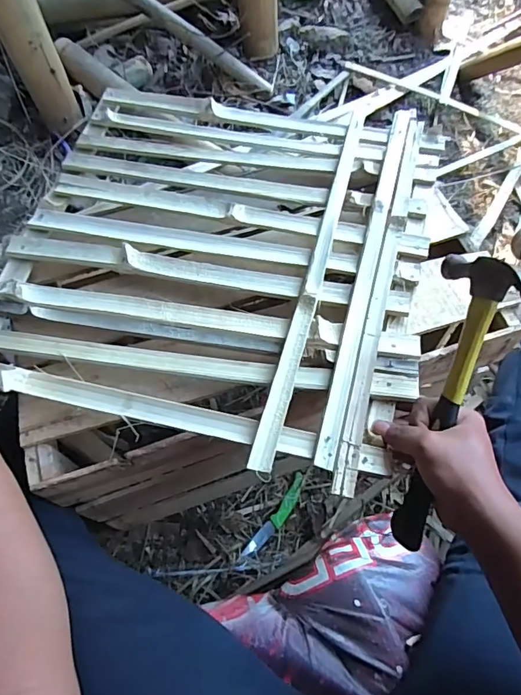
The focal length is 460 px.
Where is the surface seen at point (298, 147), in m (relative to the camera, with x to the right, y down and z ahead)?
(0.054, -0.283, 0.659)

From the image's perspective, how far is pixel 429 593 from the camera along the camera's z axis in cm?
53.7

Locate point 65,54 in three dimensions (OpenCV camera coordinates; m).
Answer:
(-0.466, -0.698, 1.093)

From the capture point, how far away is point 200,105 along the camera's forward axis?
668 mm

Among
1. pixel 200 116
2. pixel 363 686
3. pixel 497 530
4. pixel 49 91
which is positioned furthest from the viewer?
pixel 49 91

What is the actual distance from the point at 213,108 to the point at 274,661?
706 millimetres

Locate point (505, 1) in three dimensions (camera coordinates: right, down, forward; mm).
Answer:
(752, -1062, 1437)

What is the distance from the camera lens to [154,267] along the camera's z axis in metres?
0.562

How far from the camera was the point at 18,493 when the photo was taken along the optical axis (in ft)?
1.361

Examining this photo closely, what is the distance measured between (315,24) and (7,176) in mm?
903

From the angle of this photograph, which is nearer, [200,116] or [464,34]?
[200,116]

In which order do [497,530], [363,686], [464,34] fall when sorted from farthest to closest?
[464,34]
[363,686]
[497,530]

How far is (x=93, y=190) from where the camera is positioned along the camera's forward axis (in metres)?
0.620

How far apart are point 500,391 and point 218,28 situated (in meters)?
1.129

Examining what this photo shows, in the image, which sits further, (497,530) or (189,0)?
(189,0)

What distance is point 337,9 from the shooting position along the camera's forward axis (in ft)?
4.244

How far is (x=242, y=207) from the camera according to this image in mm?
580

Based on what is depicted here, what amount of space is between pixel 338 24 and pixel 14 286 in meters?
1.209

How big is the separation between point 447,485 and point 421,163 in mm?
426

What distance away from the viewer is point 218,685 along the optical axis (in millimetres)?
399

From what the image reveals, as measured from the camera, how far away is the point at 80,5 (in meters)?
1.145

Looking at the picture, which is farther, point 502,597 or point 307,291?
point 307,291

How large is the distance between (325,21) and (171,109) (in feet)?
2.844
